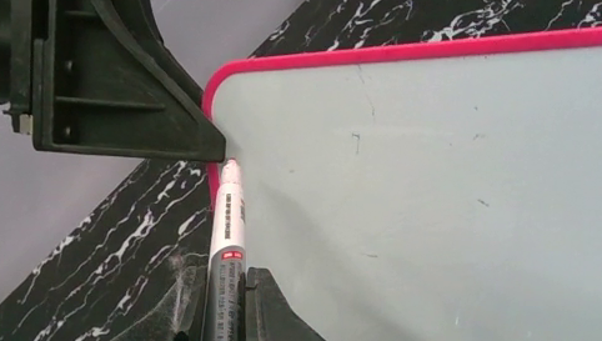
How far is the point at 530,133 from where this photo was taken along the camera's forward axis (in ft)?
0.646

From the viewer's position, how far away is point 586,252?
0.196 m

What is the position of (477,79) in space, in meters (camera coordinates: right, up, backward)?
(0.062, 0.032, -0.202)

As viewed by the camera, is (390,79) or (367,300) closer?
(390,79)

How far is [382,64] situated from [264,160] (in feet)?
0.232

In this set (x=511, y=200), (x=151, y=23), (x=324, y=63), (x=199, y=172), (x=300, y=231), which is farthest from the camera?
(x=199, y=172)

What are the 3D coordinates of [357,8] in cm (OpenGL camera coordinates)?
(7.1, 20.6, -72.2)

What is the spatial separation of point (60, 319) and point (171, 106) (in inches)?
15.17

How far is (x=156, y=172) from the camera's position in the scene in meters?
0.637

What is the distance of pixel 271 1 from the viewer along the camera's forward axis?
801mm

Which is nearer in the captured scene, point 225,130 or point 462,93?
point 462,93

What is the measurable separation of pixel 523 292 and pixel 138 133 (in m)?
0.177

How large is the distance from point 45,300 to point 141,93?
414 millimetres

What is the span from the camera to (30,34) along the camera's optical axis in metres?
0.236

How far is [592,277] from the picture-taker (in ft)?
0.647

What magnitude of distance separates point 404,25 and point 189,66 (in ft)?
0.924

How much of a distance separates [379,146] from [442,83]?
35mm

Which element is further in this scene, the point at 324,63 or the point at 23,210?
the point at 23,210

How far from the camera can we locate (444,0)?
660 millimetres

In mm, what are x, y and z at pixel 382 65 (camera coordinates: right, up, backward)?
(31, 40, -218)

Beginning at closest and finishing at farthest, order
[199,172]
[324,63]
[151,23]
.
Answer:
1. [324,63]
2. [151,23]
3. [199,172]

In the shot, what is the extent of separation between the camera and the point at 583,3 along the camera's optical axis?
0.565 m

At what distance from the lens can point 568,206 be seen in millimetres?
196
